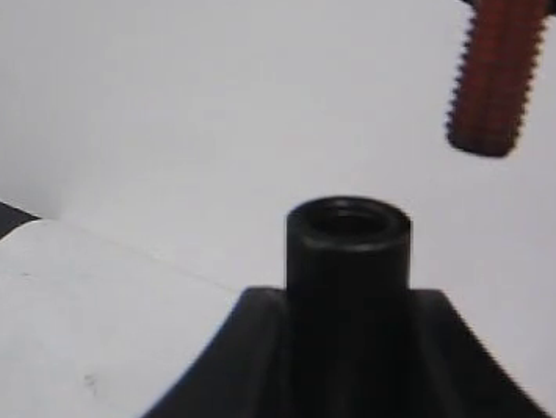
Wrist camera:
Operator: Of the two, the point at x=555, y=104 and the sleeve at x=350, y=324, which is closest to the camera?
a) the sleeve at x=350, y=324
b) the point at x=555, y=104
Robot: a
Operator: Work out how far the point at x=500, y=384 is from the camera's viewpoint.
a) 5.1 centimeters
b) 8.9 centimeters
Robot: b
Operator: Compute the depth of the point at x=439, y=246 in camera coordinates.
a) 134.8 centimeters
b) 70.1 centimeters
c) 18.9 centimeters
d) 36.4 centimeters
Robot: b
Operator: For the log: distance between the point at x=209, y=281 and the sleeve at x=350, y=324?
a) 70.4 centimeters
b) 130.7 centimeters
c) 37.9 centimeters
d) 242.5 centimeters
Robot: a
